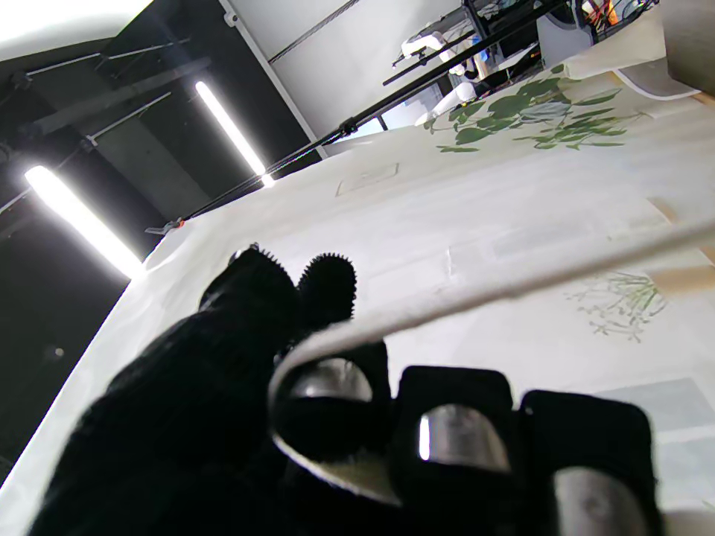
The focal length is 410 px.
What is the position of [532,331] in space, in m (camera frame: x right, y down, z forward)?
(0.146, 0.053, 0.337)

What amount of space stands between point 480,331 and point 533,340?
0.151 ft

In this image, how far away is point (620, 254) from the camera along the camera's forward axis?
0.361 meters

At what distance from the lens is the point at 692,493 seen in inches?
8.40

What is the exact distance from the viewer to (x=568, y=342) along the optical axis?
31.4 centimetres

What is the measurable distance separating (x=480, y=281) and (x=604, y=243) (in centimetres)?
11.5

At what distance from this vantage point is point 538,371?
307 mm

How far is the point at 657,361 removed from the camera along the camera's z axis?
0.274 meters

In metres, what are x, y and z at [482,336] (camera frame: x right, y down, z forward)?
(0.110, 0.061, 0.356)

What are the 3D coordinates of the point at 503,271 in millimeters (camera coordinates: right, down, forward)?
(143, 4, 403)

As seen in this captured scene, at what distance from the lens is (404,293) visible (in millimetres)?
439

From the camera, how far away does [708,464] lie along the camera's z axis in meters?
0.220

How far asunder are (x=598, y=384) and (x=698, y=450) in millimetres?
64

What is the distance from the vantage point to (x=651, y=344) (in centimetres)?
28.4

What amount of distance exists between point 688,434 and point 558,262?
0.179 metres

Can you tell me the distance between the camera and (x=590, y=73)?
2.345ft
